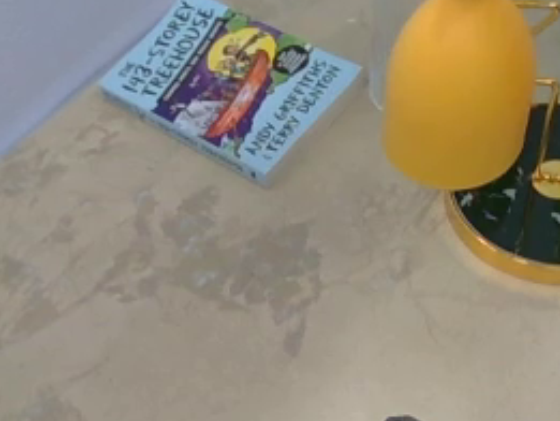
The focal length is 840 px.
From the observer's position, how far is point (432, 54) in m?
0.44

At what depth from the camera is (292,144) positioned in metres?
0.69

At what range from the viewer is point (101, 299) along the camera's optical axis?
63.6 cm

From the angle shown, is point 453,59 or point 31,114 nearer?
point 453,59

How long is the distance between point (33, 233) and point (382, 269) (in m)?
0.29

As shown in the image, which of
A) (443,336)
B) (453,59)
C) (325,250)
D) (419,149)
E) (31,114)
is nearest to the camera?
(453,59)

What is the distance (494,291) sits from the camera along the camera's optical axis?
0.61 m

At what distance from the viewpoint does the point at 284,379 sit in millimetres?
582

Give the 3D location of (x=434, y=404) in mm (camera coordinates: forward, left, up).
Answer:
(562, -102, -130)

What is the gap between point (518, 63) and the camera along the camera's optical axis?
0.45m

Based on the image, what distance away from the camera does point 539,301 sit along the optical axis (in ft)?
1.98

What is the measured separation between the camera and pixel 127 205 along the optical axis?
0.69 meters

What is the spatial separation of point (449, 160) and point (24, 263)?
0.36 meters

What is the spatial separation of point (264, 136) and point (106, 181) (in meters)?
0.14

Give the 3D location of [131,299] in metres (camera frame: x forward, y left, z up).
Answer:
(0.633, 0.114, -0.069)

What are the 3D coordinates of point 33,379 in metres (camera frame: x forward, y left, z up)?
(0.598, 0.184, -0.125)

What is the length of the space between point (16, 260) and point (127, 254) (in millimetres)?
96

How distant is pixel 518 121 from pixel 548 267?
0.536ft

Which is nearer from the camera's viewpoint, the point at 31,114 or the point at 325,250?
the point at 325,250

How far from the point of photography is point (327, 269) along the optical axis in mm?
634

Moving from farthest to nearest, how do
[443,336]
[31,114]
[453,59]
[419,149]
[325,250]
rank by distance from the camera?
[31,114], [325,250], [443,336], [419,149], [453,59]

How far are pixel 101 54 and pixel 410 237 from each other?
35.2 cm

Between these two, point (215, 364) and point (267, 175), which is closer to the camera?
point (215, 364)
